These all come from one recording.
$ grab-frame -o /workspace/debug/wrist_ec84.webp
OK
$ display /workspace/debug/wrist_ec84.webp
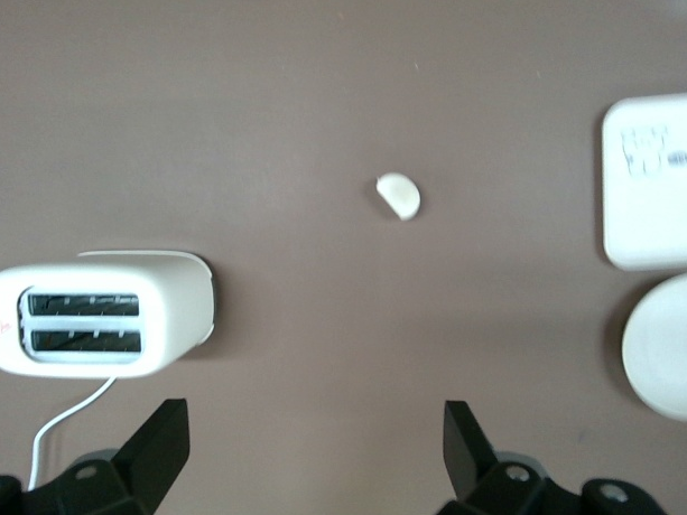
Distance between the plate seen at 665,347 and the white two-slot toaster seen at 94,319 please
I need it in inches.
29.3

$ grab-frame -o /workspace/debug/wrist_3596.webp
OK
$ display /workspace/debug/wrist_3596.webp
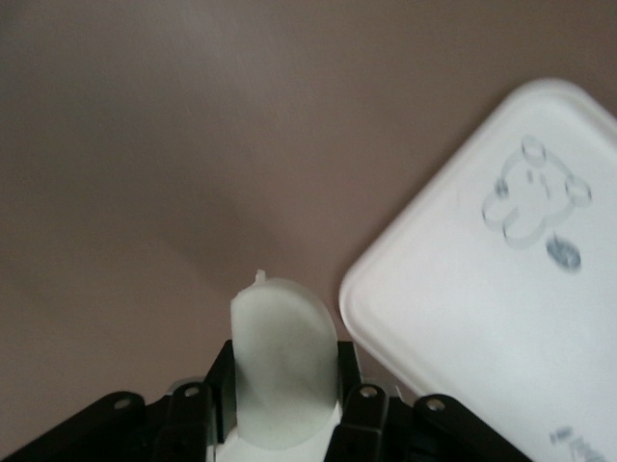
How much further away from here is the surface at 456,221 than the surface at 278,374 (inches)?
4.6

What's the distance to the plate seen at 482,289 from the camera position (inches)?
10.2

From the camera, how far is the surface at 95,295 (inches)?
11.0

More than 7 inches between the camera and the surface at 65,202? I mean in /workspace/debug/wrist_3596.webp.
Yes.

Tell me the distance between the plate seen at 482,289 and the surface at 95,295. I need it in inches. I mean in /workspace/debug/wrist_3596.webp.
11.1

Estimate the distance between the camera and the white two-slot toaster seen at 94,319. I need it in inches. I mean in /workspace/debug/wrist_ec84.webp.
20.2

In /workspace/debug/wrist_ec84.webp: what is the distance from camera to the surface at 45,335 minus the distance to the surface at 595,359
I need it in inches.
-4.1

